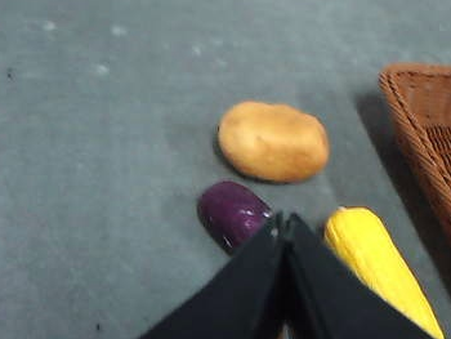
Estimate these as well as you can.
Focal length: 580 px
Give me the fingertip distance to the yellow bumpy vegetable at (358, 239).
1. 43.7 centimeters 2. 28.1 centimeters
2
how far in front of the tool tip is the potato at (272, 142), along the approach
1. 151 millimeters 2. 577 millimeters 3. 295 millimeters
3
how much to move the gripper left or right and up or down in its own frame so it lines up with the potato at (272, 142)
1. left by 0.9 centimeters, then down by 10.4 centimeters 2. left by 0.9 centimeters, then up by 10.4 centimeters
1
